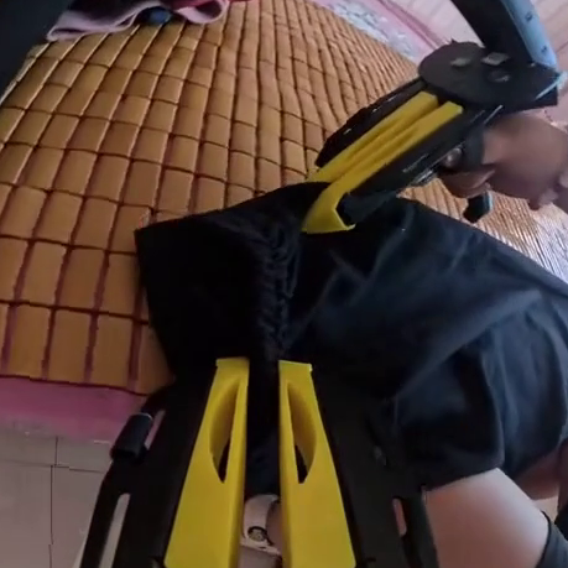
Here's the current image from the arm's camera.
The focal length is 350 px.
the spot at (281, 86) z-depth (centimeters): 38
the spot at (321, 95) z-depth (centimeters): 42
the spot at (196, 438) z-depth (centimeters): 8
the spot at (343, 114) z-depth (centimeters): 41
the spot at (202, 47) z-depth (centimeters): 35
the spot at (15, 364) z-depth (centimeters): 15
